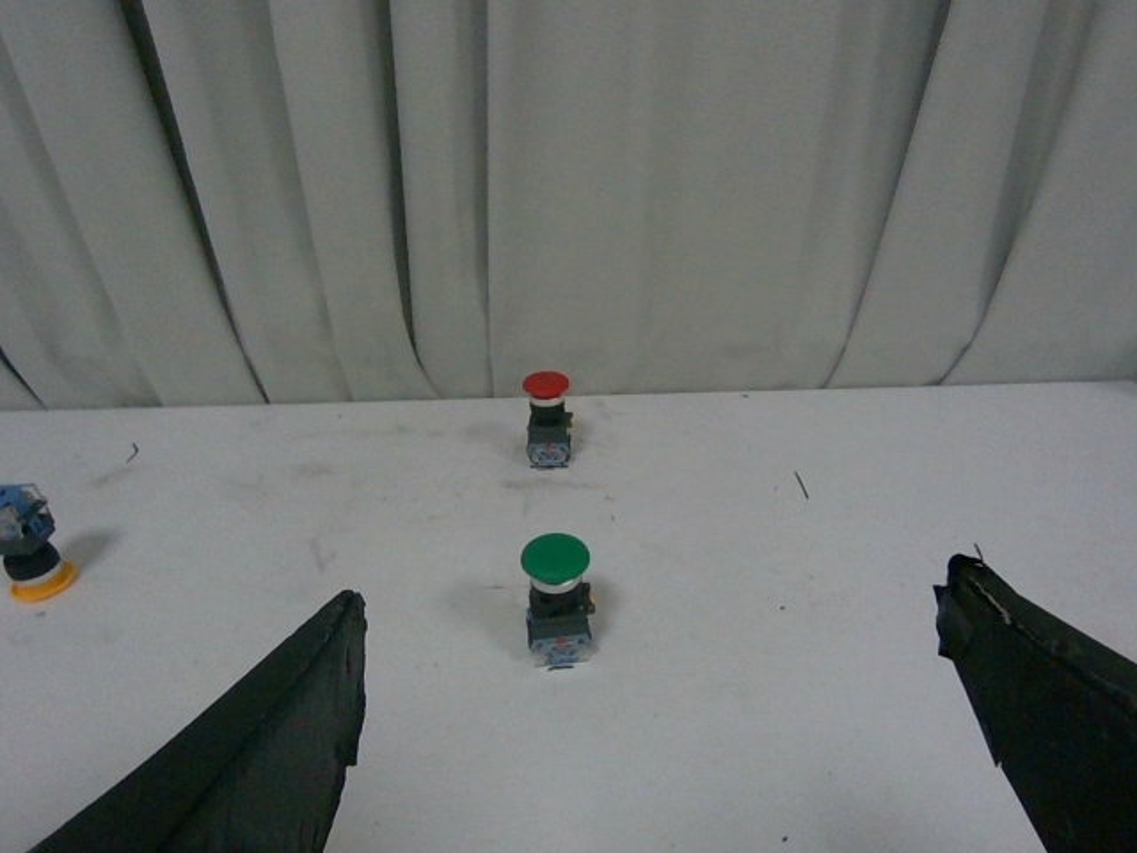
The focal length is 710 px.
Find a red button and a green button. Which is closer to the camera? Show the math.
Red button: pixel (546, 386), depth: about 56.9 cm
Green button: pixel (555, 558), depth: about 39.4 cm
Depths: 39.4 < 56.9
Closer: green button
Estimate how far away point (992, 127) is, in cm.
54.9
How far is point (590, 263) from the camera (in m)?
0.616
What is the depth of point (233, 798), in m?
0.068
